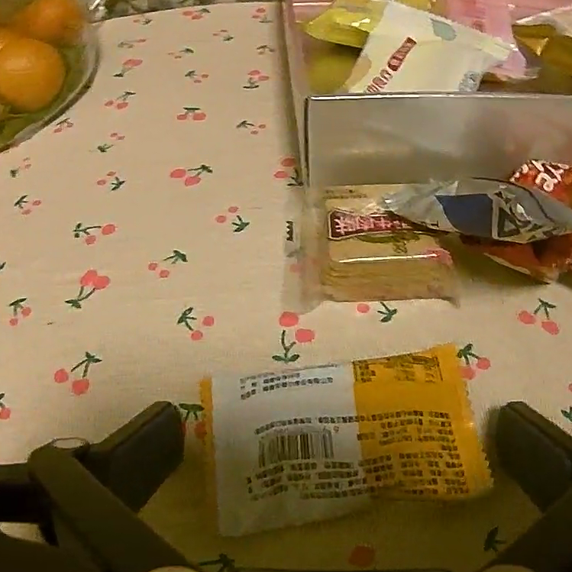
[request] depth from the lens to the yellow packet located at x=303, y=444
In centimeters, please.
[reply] 14.4 cm
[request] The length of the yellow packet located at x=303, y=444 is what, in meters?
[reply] 0.073 m
